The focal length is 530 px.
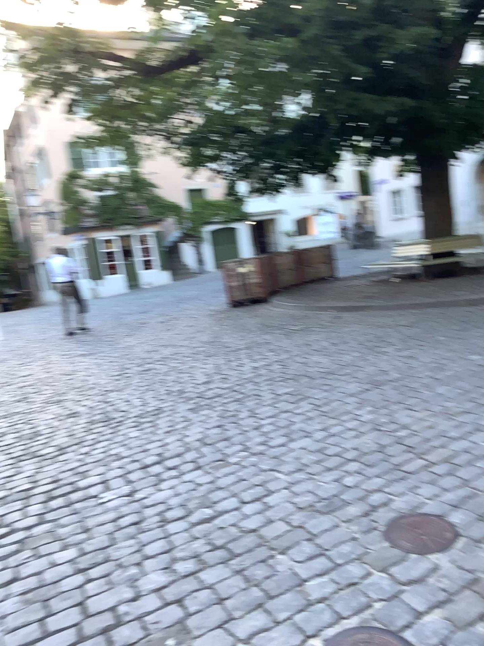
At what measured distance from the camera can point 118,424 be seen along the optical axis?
4.32 metres

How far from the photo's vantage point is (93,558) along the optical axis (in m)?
2.44

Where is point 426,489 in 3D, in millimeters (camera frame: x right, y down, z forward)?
(910, 853, 2623)

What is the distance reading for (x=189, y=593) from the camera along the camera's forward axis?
208cm

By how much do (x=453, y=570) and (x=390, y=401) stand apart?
2018mm

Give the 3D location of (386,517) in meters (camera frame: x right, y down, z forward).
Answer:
(0.66, 0.91, 2.41)

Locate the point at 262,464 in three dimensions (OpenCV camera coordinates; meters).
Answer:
(0.13, 0.88, 3.17)

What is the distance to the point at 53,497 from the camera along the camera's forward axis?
10.2 feet

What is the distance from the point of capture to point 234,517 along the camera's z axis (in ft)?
8.55

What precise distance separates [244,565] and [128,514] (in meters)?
0.84

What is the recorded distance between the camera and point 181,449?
3584 mm

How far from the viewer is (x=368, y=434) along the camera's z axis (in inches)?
134

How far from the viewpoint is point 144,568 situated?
2303 millimetres

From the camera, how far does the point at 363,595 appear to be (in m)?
1.92

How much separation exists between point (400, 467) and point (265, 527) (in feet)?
2.89

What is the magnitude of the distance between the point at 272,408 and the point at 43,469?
1.70 meters
